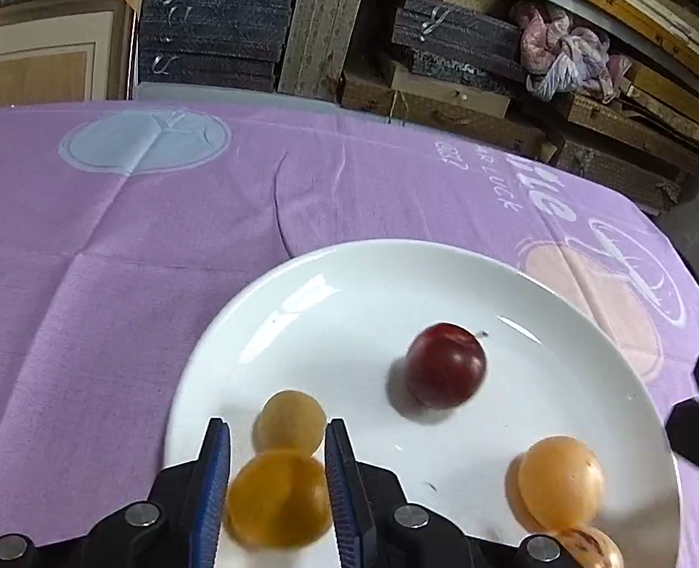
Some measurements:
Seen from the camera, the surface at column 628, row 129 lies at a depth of 107.2 centimeters.
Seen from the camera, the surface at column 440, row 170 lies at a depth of 44.1 centimeters.
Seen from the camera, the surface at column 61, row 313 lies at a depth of 20.3 centimeters.
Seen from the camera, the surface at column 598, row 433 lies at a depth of 21.9 centimeters.
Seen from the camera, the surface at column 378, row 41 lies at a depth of 113.4 centimeters.
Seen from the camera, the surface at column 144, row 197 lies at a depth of 29.6 centimeters.
